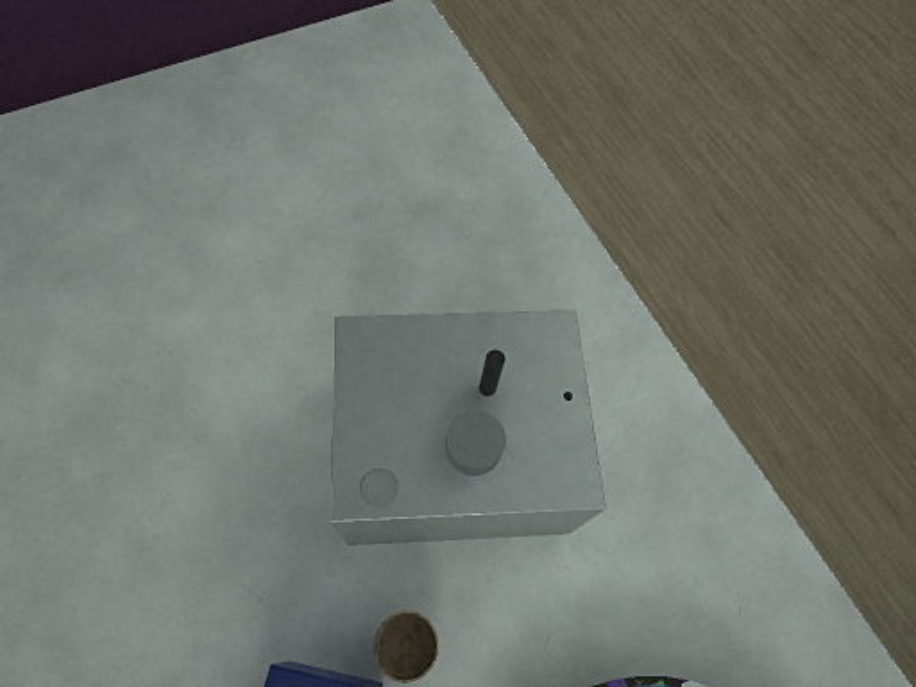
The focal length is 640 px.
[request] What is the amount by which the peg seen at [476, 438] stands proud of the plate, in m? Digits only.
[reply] 0.014
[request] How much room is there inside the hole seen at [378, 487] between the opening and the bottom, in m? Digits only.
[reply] 0.004
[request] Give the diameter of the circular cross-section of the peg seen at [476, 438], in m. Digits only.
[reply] 0.026
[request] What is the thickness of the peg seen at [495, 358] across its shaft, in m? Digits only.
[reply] 0.008
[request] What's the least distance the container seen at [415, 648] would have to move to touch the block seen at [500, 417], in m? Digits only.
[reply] 0.035
